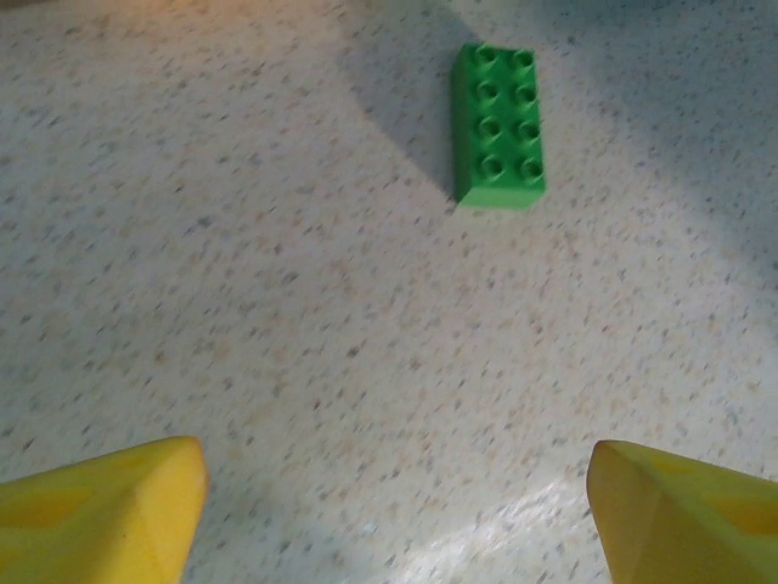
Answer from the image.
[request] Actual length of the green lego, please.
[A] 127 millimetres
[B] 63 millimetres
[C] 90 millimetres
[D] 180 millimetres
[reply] B
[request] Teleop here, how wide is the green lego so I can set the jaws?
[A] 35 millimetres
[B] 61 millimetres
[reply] A
